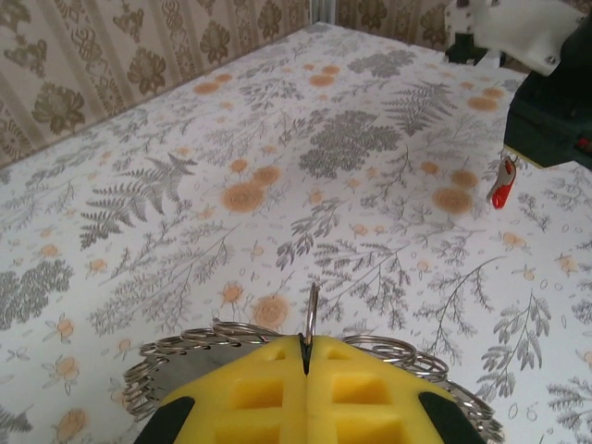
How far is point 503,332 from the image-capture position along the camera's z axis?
0.274m

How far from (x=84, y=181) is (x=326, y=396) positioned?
17.41 inches

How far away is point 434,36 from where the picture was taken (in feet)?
2.226

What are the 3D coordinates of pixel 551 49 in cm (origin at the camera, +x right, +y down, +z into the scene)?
(15.3, -10.5, 21.6)

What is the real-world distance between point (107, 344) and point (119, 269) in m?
0.074

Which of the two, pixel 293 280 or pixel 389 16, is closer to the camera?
pixel 293 280

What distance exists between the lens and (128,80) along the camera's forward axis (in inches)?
21.51

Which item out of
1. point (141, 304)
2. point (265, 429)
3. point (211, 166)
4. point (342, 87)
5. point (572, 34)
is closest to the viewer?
point (265, 429)

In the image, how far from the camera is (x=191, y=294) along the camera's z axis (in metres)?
0.307

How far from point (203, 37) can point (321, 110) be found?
0.902 ft

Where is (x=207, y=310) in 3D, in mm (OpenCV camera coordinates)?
(-75, 72, 296)

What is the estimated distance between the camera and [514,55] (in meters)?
0.227

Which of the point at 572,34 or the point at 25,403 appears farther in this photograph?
the point at 25,403

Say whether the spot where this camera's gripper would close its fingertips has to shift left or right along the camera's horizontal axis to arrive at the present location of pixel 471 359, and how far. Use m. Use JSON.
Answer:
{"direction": "right", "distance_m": 0.124}

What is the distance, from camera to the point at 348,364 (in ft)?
0.243

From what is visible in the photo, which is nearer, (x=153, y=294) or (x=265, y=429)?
(x=265, y=429)

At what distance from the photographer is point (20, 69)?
0.440 m

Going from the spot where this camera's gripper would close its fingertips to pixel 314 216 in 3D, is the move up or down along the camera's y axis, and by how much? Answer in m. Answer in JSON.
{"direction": "up", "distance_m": 0.040}

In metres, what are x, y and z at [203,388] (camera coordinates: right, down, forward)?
(-0.018, 0.031, 0.066)

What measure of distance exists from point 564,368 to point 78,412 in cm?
34.2

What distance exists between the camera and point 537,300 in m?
0.291

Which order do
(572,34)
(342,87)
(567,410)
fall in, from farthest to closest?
(342,87) → (567,410) → (572,34)

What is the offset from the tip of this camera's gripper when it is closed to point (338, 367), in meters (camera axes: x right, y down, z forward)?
(0.006, -0.005, -0.021)

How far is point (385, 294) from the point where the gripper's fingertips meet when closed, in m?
0.220

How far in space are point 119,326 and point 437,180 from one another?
0.342 meters

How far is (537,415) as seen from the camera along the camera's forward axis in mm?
234

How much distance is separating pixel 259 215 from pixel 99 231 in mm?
162
